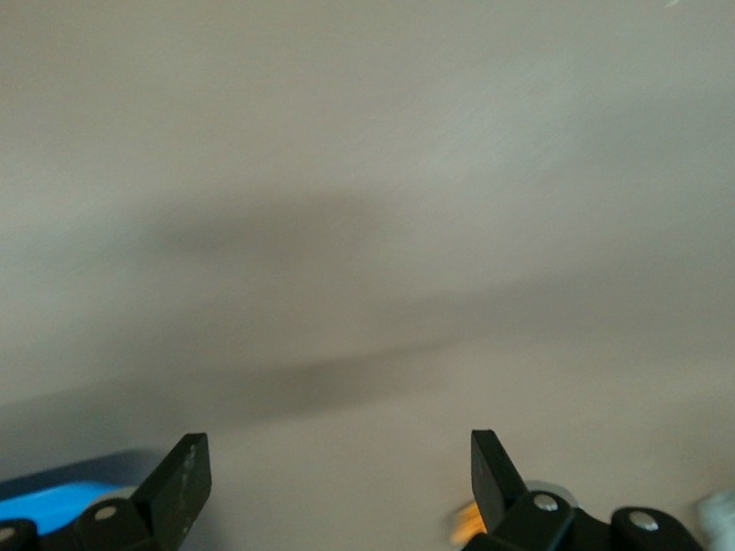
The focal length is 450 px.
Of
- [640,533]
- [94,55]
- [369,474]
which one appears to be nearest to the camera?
[640,533]

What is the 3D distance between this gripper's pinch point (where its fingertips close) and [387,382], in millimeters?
95

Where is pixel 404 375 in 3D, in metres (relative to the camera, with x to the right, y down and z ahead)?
(0.020, 0.057, 0.256)

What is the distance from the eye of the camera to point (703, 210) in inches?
9.60

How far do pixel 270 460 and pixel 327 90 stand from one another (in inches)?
8.34

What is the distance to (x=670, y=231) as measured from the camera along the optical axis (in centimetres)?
24.5

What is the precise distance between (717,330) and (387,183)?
8.31 inches

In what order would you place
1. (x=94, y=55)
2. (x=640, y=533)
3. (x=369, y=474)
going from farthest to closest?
(x=369, y=474), (x=94, y=55), (x=640, y=533)

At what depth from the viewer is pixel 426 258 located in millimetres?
244

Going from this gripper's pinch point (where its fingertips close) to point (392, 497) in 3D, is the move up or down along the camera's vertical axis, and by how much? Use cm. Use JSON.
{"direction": "down", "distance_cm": 7.6}

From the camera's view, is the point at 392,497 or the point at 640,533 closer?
the point at 640,533

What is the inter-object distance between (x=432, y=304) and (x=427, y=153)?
0.082m

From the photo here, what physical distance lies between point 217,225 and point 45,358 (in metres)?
0.125

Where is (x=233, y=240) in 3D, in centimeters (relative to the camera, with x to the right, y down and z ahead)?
(-7.3, -2.0, 23.8)

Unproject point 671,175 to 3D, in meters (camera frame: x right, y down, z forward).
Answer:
(0.164, -0.056, 0.239)

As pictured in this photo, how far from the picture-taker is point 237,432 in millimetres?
259

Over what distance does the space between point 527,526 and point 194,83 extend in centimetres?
23.2

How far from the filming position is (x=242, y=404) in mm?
256

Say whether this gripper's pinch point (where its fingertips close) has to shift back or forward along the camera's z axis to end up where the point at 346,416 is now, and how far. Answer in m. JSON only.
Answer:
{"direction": "forward", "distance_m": 0.096}

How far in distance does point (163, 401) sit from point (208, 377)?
0.030m

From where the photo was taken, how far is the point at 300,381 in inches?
10.03

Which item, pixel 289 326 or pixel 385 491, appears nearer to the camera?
pixel 289 326

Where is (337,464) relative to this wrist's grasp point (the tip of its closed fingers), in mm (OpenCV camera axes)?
(-9, 53, 102)

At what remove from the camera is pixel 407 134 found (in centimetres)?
23.1

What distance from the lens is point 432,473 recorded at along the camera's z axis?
26.9 centimetres

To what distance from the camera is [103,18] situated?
21.5 cm
